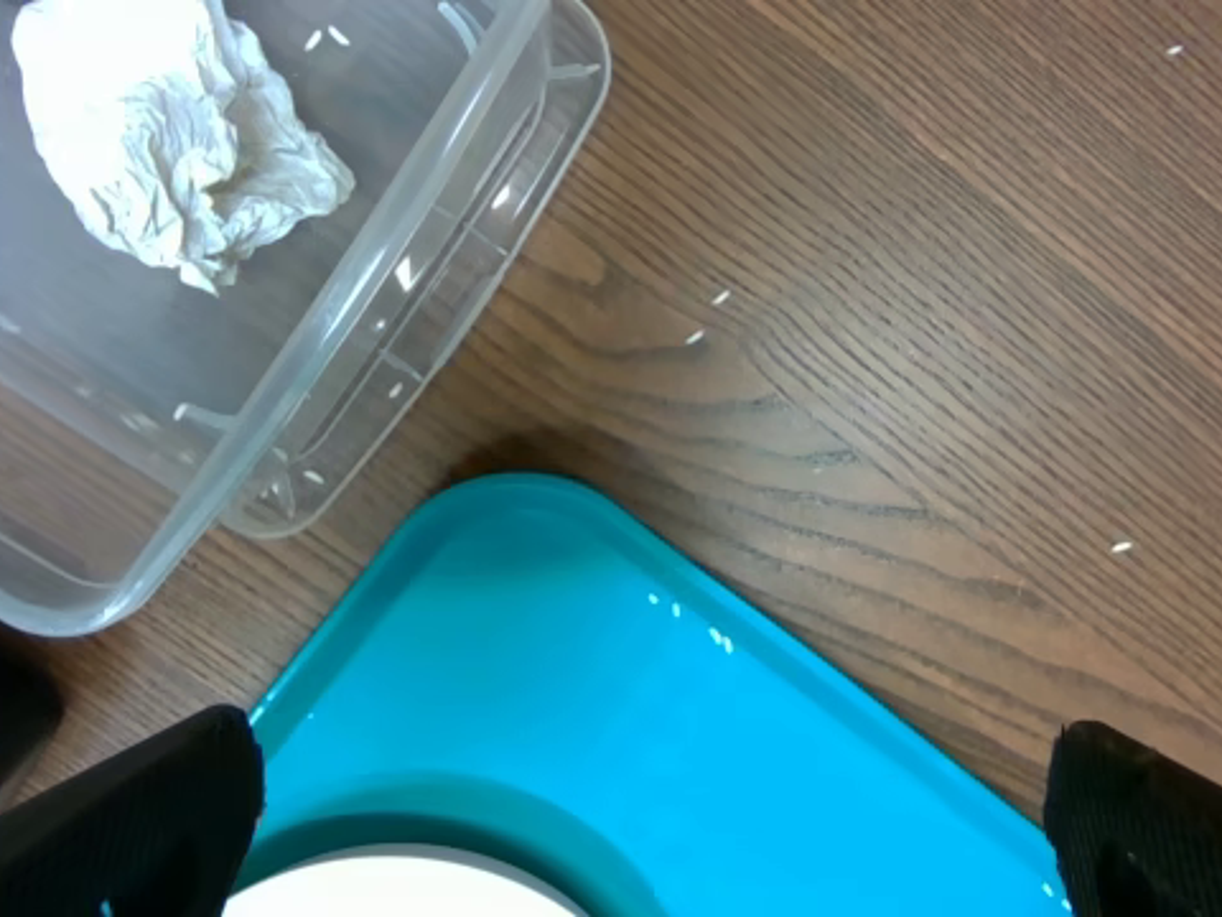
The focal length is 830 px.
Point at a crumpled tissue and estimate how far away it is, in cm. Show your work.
Position in the image: (174, 141)
Endpoints: (62, 191), (262, 51)
Size in pixels = √((262 − 62)² + (191 − 51)²) = 244 px
Physical size ≈ 6.5 cm
Depth = focal length × physical size / size in pixels = 830 × 6.5 / 244 = 22.1 cm
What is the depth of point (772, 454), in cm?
27.2
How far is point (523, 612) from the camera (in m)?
0.274
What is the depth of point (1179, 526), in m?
0.282
